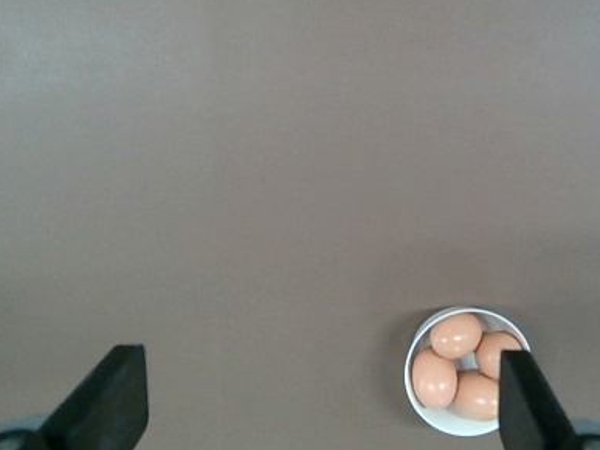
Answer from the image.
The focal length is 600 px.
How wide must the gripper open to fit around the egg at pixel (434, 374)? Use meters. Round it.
0.04 m

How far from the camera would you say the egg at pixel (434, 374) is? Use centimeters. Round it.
54 cm

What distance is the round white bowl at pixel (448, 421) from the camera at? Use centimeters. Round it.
54 cm

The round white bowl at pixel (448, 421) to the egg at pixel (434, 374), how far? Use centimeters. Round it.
5 cm

